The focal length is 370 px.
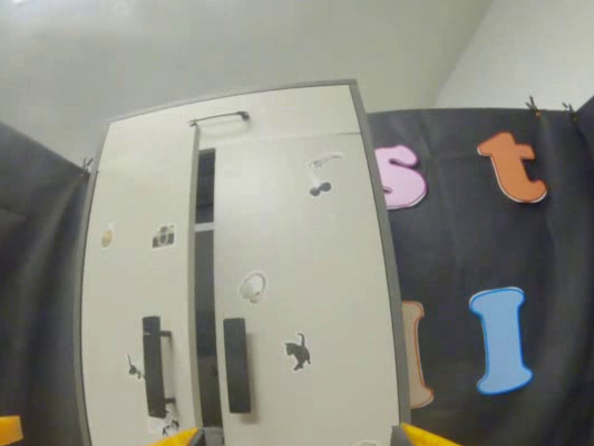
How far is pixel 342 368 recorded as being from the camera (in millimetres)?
435

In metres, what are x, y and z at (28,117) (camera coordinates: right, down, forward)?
(-1.856, -0.953, 1.899)

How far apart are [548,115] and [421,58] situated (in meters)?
1.288

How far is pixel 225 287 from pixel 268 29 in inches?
74.79

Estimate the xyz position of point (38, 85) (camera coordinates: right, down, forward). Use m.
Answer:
(-1.632, -1.112, 1.707)

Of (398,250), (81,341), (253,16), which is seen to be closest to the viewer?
(81,341)

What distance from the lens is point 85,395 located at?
1.390 feet

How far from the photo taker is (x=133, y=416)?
397mm

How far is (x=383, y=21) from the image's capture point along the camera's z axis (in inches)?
69.73

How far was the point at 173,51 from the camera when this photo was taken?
1822 millimetres

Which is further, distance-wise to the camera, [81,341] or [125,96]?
[125,96]

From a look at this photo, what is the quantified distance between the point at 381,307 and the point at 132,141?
1.919 feet

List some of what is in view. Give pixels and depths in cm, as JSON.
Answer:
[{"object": "shoe cabinet", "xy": [252, 342], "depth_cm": 46.1}]

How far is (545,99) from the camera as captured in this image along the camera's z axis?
3.991 feet

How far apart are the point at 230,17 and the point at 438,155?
1.484 meters

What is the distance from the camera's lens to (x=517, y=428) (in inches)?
26.70

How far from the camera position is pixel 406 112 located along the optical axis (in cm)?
112.8

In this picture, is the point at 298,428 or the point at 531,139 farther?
the point at 531,139
